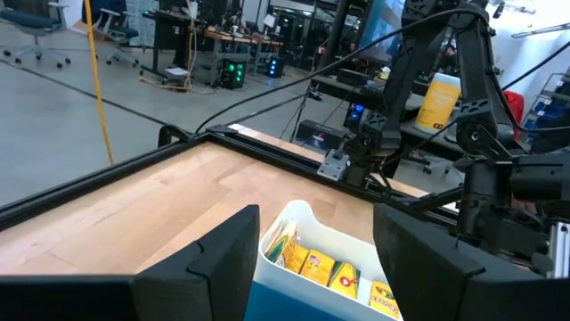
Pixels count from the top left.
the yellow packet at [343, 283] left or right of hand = right
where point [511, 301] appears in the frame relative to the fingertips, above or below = below
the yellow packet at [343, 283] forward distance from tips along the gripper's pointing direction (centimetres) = 19
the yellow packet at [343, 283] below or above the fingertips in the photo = below
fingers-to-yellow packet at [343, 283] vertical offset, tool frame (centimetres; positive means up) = -21
